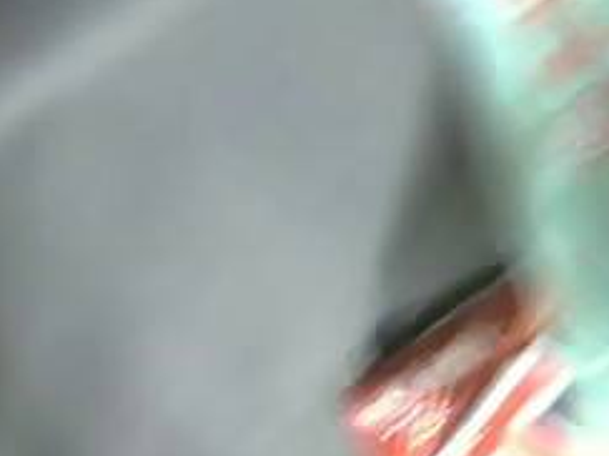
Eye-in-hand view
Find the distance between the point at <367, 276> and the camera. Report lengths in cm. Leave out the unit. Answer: 16.6
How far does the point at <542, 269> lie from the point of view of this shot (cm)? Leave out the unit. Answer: 12.1
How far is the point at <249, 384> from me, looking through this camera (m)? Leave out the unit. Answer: 0.175
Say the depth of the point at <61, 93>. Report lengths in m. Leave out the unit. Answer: 0.178
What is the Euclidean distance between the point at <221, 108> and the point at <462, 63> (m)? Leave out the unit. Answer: 0.049
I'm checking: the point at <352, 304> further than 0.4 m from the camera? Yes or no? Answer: No.
